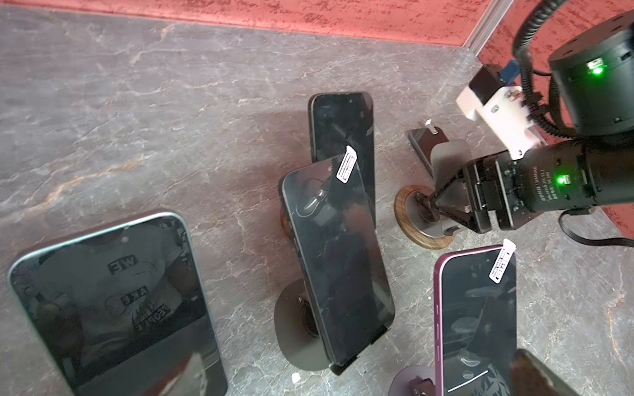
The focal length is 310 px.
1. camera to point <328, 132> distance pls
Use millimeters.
284 mm
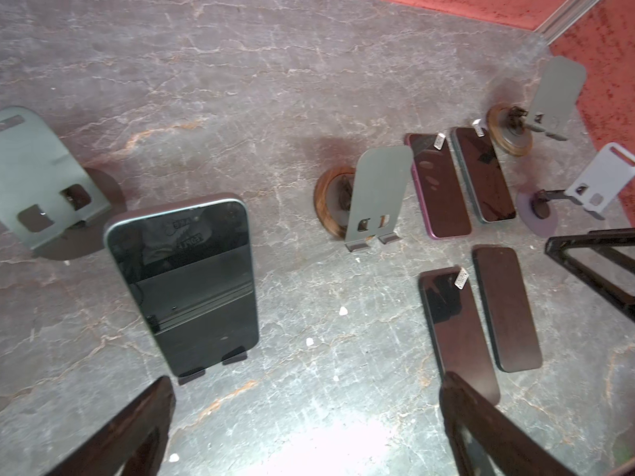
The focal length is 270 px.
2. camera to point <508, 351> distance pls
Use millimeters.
351 mm
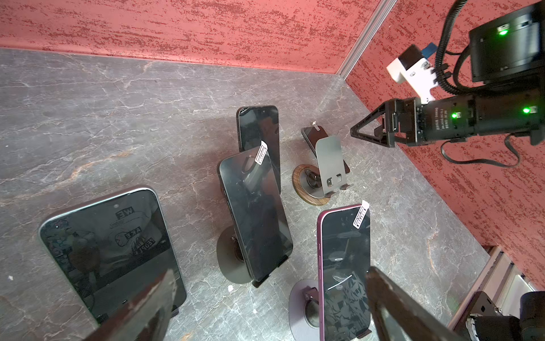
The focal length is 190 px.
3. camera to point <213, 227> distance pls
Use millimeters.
302 mm
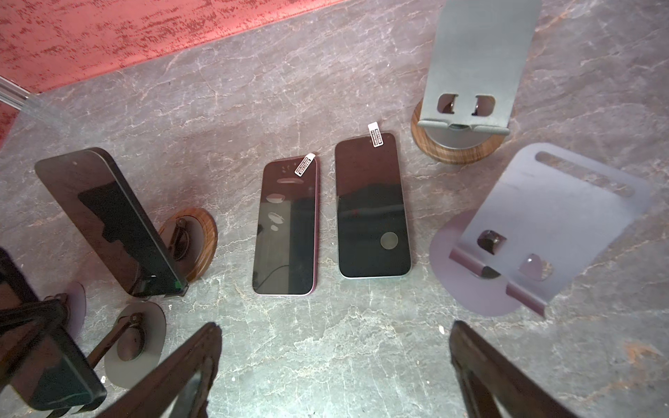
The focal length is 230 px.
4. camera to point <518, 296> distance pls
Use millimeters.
145 mm
